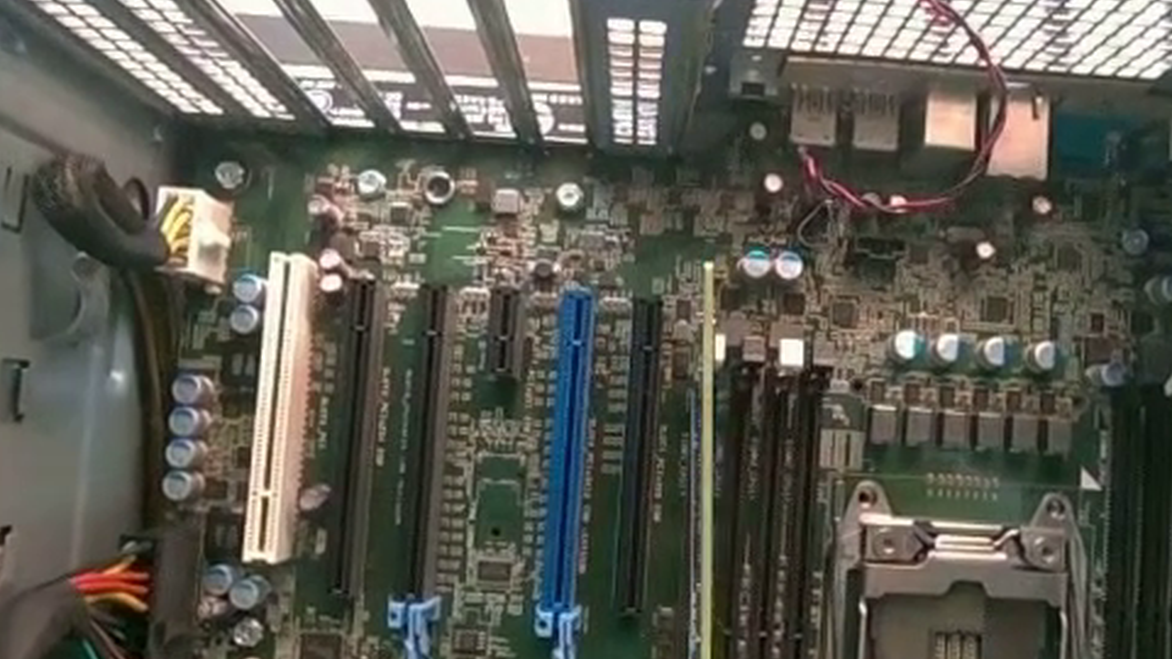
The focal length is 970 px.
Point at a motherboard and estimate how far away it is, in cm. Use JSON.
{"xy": [567, 452], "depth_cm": 27.4}
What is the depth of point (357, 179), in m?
0.28
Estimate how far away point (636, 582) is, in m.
0.27
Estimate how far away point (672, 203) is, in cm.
28.7
